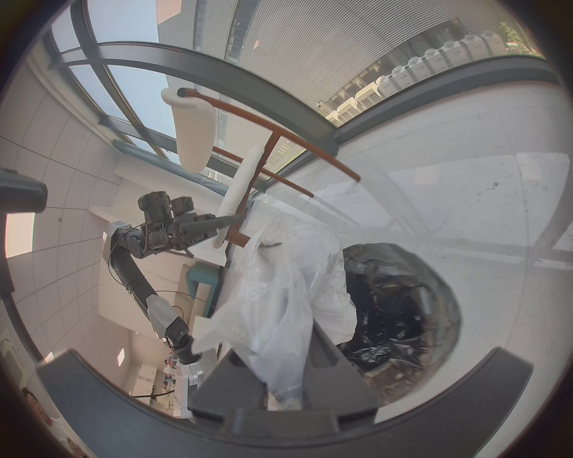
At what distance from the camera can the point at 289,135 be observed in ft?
1.630

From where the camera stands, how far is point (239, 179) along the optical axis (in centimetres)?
39.0

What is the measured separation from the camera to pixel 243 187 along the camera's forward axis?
383 millimetres
